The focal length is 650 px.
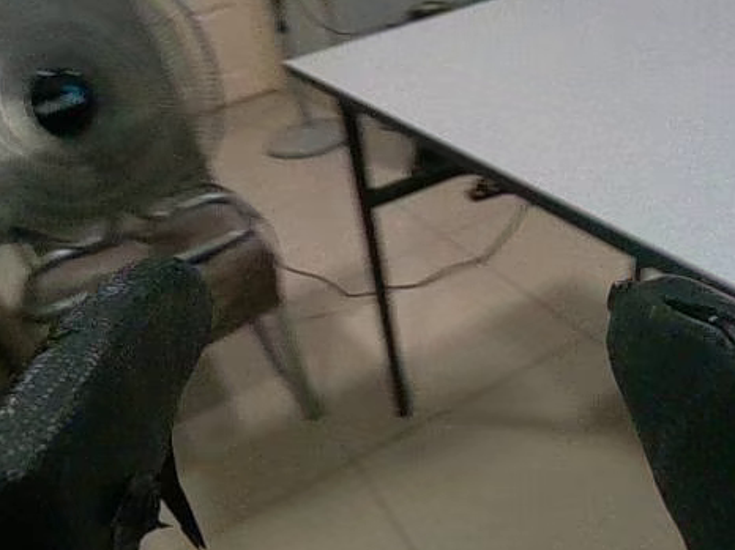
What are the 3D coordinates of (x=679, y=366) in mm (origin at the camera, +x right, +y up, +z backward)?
(39, -11, -82)

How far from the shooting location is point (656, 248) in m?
0.371

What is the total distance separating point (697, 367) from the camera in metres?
0.078

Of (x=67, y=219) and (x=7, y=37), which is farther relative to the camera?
(x=67, y=219)

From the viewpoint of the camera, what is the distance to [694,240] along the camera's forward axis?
0.370 meters

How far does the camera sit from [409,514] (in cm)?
96.4

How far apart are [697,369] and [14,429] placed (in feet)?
0.243

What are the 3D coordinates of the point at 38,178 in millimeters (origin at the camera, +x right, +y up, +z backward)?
(-467, 136, -897)

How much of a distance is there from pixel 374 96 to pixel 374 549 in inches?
24.83

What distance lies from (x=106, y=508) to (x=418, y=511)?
95.9 centimetres

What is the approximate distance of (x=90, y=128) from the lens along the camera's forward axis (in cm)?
85.7

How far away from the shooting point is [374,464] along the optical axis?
105.5 centimetres

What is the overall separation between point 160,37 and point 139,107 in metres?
0.113

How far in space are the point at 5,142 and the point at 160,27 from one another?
0.273 meters

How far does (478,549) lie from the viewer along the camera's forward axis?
0.903m

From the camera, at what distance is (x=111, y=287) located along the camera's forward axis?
0.084 meters

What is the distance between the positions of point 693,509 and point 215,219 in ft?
3.210

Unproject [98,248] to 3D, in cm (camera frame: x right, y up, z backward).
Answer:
(-43.7, 4.3, -103.7)

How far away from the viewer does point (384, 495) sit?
99.8 centimetres
